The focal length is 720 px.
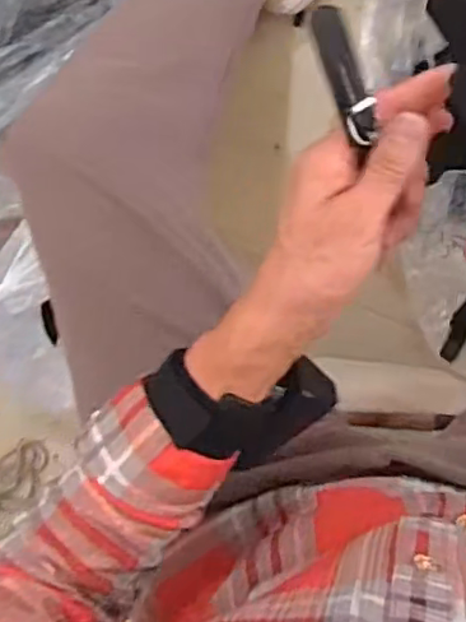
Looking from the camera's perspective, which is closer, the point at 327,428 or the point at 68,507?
the point at 68,507

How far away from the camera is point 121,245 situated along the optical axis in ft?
1.70

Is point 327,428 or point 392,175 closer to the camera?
point 392,175

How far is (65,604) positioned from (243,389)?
133mm

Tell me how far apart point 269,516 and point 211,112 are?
31.3 cm

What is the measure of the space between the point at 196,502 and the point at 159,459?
51mm

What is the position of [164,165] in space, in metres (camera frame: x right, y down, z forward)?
(-0.051, -0.110, 0.538)

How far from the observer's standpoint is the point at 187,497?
1.238ft

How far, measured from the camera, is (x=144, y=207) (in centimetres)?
52.4

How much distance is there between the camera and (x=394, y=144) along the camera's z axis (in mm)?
309

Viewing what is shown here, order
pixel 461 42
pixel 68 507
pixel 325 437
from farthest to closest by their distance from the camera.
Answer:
pixel 325 437 → pixel 68 507 → pixel 461 42

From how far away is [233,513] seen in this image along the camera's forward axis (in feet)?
1.57

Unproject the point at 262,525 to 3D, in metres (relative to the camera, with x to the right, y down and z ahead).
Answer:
(0.019, 0.132, 0.458)

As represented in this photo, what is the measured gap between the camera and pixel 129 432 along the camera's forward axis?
1.171 ft

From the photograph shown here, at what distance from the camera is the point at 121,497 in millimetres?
357

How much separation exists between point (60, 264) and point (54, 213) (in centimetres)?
3.6

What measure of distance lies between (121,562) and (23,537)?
5.0 cm

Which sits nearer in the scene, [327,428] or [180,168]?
[327,428]

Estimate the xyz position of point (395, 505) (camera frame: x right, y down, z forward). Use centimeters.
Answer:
(9.7, 11.5, 43.4)

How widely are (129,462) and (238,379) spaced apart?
65mm

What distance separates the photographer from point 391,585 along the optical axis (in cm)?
30.3

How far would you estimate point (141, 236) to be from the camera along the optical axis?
523mm

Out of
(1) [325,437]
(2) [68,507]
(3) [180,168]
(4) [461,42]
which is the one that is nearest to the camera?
(4) [461,42]
